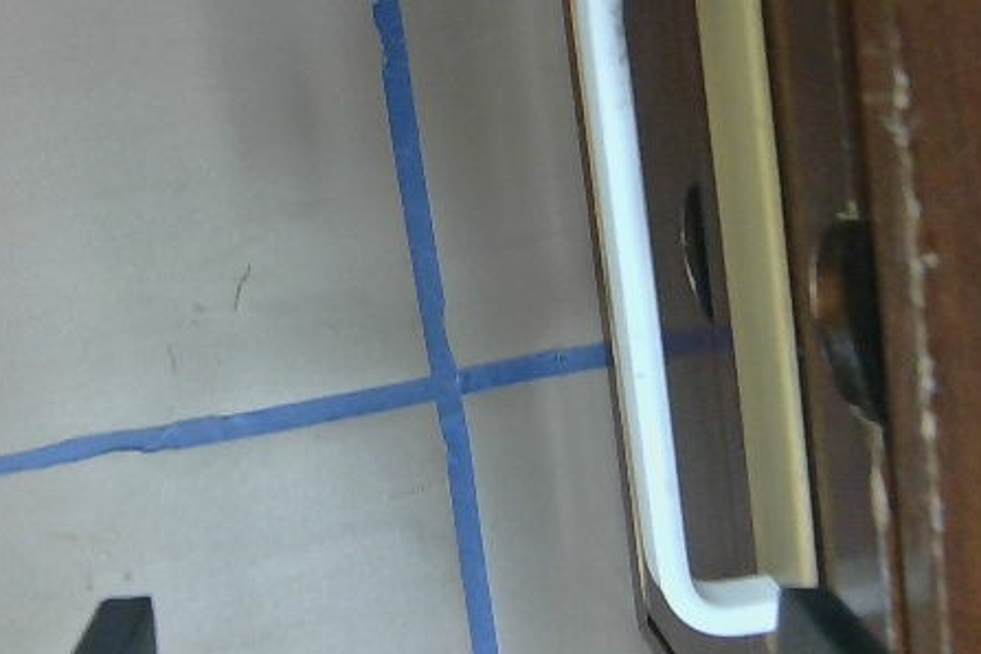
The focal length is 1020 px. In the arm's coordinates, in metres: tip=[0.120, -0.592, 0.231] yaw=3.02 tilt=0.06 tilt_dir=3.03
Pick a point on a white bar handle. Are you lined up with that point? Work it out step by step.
White bar handle: at (729, 606)
Going straight down, the gripper lands at: (380, 334)
Error right in the picture ≈ 0.072 m
Error up in the picture ≈ -0.036 m
Picture right, in the arm's axes = (cos(yaw), sin(yaw)) = (cos(3.02), sin(3.02)) = (-0.993, 0.121)
Picture up, in the arm's axes = (-sin(yaw), cos(yaw)) = (-0.121, -0.993)
Move = error right * picture right + error up * picture up = 0.072 * (-0.993, 0.121) + (-0.036) * (-0.121, -0.993) = (-0.067, 0.044) m
Goal = tip + move = (0.120, -0.592) + (-0.067, 0.044) = (0.053, -0.548) m
Length of the move = sqrt((-0.067)^2 + 0.044^2) = 0.080 m
Lined up (within 0.02 m)? 0.080 >= 0.02, so no
